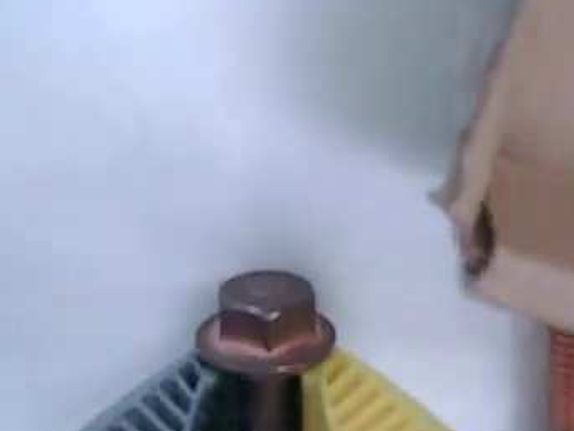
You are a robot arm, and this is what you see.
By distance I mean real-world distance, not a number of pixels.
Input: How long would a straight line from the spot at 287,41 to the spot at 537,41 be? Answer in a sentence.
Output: In the real scene, the spot at 287,41 and the spot at 537,41 are separated by 0.040 m, point to point.
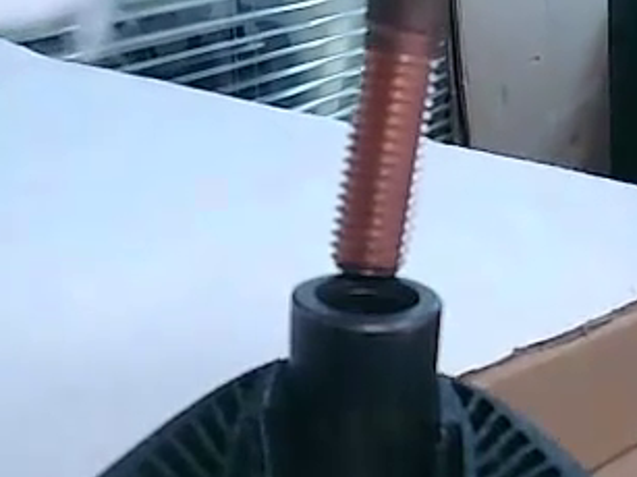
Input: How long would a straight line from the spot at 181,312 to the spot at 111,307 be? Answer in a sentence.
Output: In the real scene, the spot at 181,312 and the spot at 111,307 are separated by 0.024 m, point to point.
